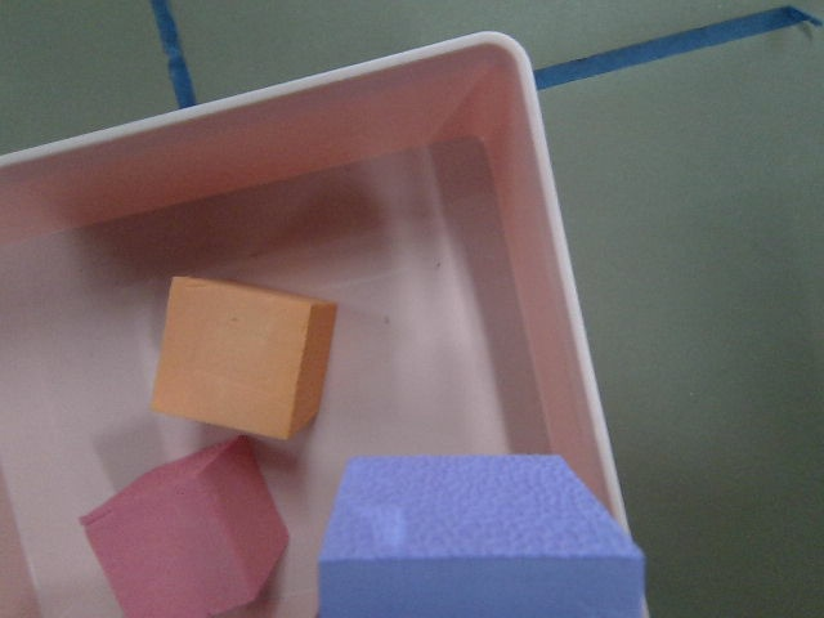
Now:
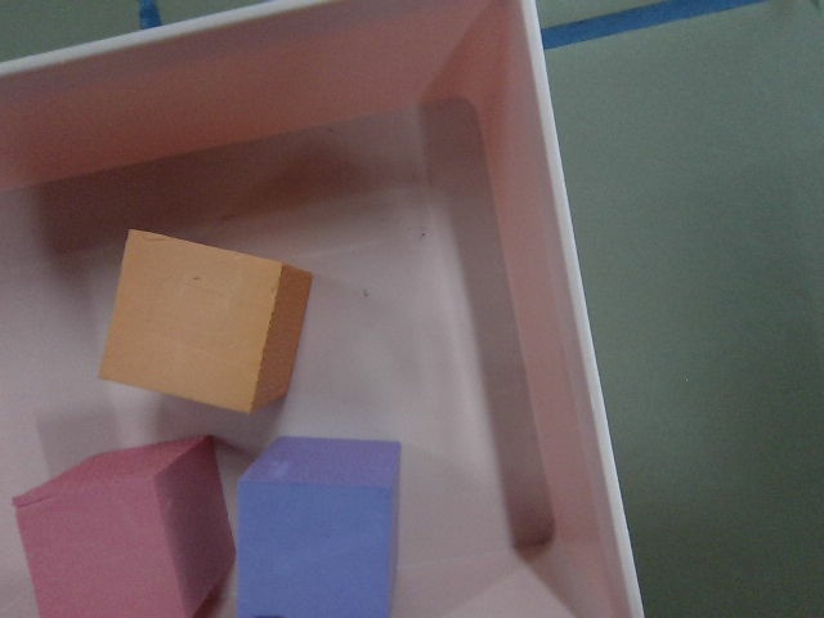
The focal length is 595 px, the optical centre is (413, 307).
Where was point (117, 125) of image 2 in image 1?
[156, 179]
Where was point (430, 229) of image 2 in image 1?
[445, 259]
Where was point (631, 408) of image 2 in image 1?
[637, 421]
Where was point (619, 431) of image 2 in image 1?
[626, 443]
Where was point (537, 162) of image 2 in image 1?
[540, 215]
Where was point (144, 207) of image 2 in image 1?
[181, 246]
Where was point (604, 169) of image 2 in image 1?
[607, 198]
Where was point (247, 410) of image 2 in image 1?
[285, 437]
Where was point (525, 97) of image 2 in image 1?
[528, 155]
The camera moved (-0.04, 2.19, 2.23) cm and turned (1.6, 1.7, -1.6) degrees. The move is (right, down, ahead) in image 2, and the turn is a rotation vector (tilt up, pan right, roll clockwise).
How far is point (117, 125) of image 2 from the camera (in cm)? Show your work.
Match in image 1: (156, 179)
Lens distortion: small
Corrected for the turn = (156, 179) rotated by (-1.6, -1.7, 1.6) degrees = (140, 187)
Shift in y = 187 - 125 = 62 px
Pixels from centre = 187 - 307 = -120 px
Depth = (focal length * move down - pixels from centre * move ahead) / shift = (595 * 2.19 - (-120) * 2.23) / 62 = (1303.05 - (-267.6)) / 62 = 1570.65 / 62 = 25.3 cm
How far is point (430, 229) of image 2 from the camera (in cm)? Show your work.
Match in image 1: (445, 259)
Lens distortion: small
Corrected for the turn = (445, 259) rotated by (-1.6, -1.7, 1.6) degrees = (428, 276)
Shift in y = 276 - 229 = 47 px
Pixels from centre = 276 - 307 = -31 px
Depth = (focal length * move down - pixels from centre * move ahead) / shift = (595 * 2.19 - (-31) * 2.23) / 47 = (1303.05 - (-69.13)) / 47 = 1372.18 / 47 = 29.2 cm
